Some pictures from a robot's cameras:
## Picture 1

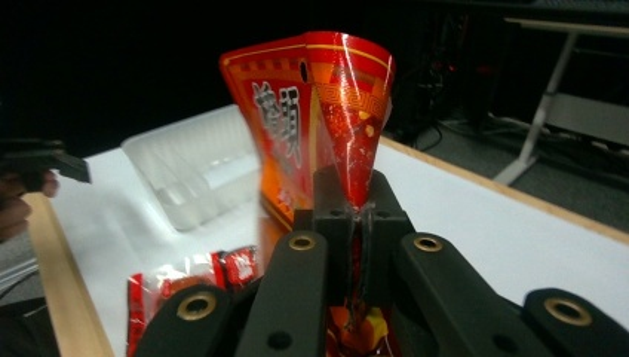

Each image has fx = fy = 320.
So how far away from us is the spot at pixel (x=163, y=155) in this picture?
From the lens, the spot at pixel (x=163, y=155) is about 0.50 metres away.

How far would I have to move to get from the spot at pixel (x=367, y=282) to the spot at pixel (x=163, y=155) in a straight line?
The distance of the spot at pixel (x=367, y=282) from the spot at pixel (x=163, y=155) is about 0.49 metres.

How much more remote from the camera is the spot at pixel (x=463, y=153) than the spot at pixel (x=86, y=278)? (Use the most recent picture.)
The camera's distance to the spot at pixel (x=463, y=153) is greater than its distance to the spot at pixel (x=86, y=278) by 1.44 metres.

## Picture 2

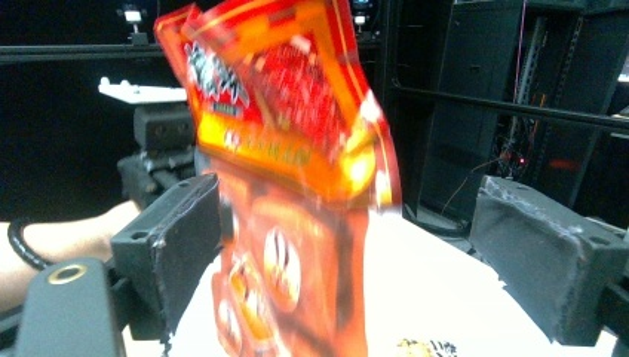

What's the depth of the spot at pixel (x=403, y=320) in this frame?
Looking through the camera, the spot at pixel (x=403, y=320) is about 0.47 metres away.

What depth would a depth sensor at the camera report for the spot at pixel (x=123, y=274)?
From where the picture was taken, the spot at pixel (x=123, y=274) is about 0.06 metres away.

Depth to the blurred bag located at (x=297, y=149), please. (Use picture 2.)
The distance from the camera to the blurred bag located at (x=297, y=149) is 0.15 metres.

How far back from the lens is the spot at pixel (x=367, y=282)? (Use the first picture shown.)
Looking through the camera, the spot at pixel (x=367, y=282) is about 0.08 metres away.

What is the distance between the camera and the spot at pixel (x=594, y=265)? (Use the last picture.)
The spot at pixel (x=594, y=265) lies at roughly 0.06 metres from the camera.

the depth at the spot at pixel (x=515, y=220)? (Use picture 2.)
The distance from the camera to the spot at pixel (x=515, y=220) comes out to 0.08 metres.

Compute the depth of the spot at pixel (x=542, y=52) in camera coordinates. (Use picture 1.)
The camera is separated from the spot at pixel (x=542, y=52) by 1.72 metres.

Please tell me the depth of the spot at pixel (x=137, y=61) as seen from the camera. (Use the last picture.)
The spot at pixel (x=137, y=61) is at a depth of 1.08 metres.

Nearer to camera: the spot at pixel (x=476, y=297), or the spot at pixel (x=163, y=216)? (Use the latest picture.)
When the spot at pixel (x=476, y=297) and the spot at pixel (x=163, y=216) are compared by distance to the camera, the closer is the spot at pixel (x=163, y=216).

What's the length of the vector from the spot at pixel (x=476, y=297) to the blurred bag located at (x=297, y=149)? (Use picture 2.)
The distance of the spot at pixel (x=476, y=297) from the blurred bag located at (x=297, y=149) is about 0.49 metres.

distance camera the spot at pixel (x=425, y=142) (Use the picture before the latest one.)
Looking through the camera, the spot at pixel (x=425, y=142) is about 1.92 metres away.

